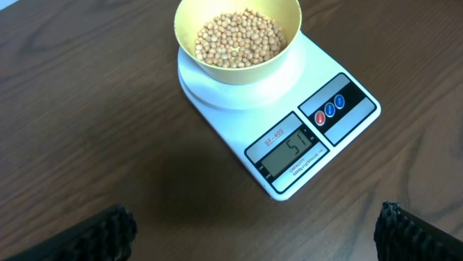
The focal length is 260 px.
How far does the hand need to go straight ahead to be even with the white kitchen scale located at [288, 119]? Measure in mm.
Around 173 mm forward.
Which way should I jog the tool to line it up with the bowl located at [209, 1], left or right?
I'm going with left.
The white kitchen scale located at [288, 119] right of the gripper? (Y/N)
Y
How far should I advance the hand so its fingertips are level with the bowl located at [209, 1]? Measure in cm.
23.1 cm along the approach axis.
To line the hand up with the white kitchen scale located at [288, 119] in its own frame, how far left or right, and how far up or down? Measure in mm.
It's 32 mm right and 34 mm down in the gripper's frame.
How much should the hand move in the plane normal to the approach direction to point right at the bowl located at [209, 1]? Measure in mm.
Aligning the claw with the bowl located at [209, 1] in the gripper frame takes 49 mm left and 75 mm up.
